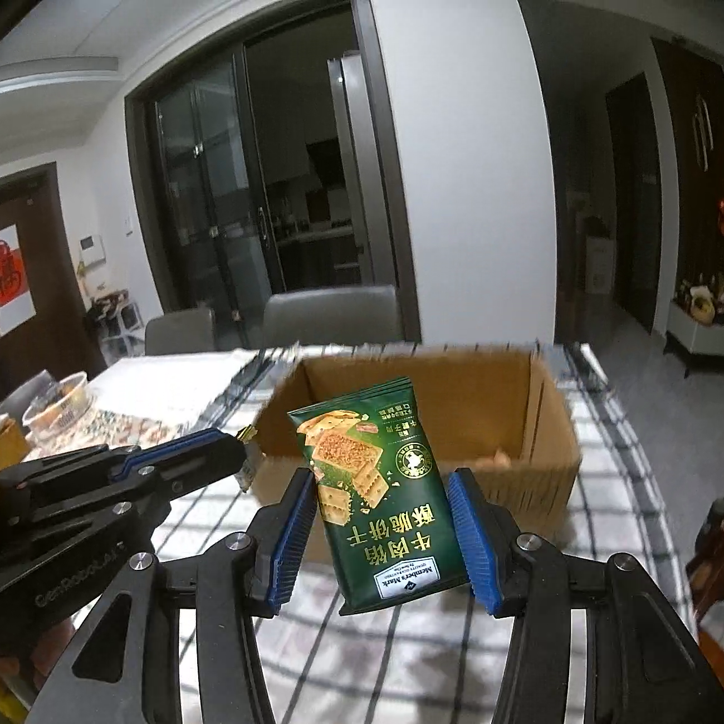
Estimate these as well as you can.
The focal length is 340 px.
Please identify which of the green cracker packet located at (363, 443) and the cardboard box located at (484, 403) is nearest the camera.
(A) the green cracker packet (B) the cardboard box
A
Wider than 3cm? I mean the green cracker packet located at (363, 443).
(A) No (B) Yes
B
